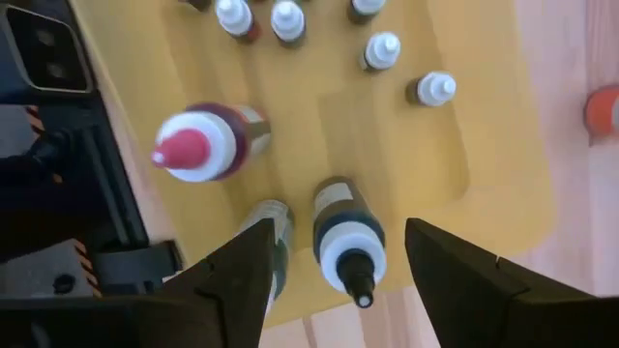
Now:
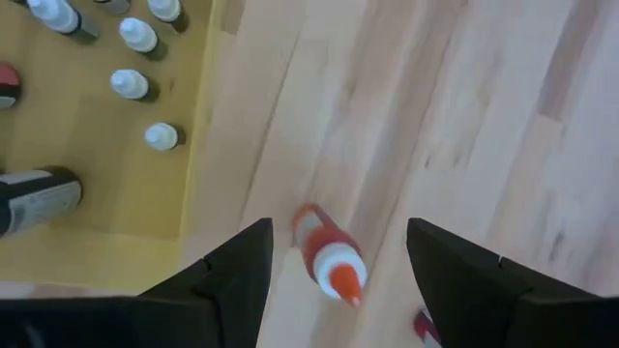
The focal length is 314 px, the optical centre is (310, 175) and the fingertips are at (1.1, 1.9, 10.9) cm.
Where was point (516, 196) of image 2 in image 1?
out of view
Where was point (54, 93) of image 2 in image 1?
[294, 110]
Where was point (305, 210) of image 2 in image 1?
[596, 95]
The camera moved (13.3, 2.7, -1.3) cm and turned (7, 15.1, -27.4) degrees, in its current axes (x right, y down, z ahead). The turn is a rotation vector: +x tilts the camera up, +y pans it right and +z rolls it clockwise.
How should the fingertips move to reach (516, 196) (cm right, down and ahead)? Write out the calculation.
Same point in image 1: out of view, so can't triangulate
Estimated depth ≈ 29.4 cm
Right of the camera ≈ 19.6 cm
Down from the camera ≈ 2.0 cm
From the fingertips = (right, down, depth) - fingertips = (19.6, 2.0, 29.4) - (1.1, 1.9, 10.9) = (18.5, 0.1, 18.5) cm
If I closed now, would that point be between the fingertips? no
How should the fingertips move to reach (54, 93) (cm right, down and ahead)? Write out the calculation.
Same point in image 1: (294, 110)
Lens distortion: small
Corrected for the turn = (294, 110) rotated by (-7, -15.1, 27.4) degrees = (236, 127)
Disparity in x = 236 - 54 = 182 px
Pixels from centre = 236 - 310 = -74 px
Depth = (focal length · move right - pixels from centre · move ahead) / disparity = (314 · 13.3 - (-74) · (-1.3)) / 182 = (4176.2 - 96.2) / 182 = 4080 / 182 = 22.4 cm
Right of the camera ≈ -18.5 cm
Down from the camera ≈ -5.9 cm
From the fingertips = (right, down, depth) - fingertips = (-18.5, -5.9, 22.4) - (1.1, 1.9, 10.9) = (-19.6, -7.8, 11.5) cm
If I closed now, would that point be between the fingertips? no
